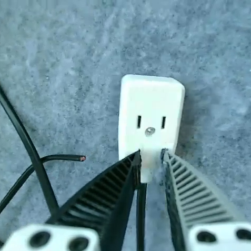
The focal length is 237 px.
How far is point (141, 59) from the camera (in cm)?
10.3
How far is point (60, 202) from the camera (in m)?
0.133
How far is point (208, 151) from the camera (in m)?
0.113
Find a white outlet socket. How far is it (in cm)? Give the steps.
Pixel: (151, 118)
Endpoints: (118, 127), (178, 132)
Size in the image = √((178 - 118)² + (132 - 127)²) = 60 px
Real size ≈ 2.8 cm
Depth = focal length · real size / size in the image = 237 · 2.8 / 60 = 11.1 cm
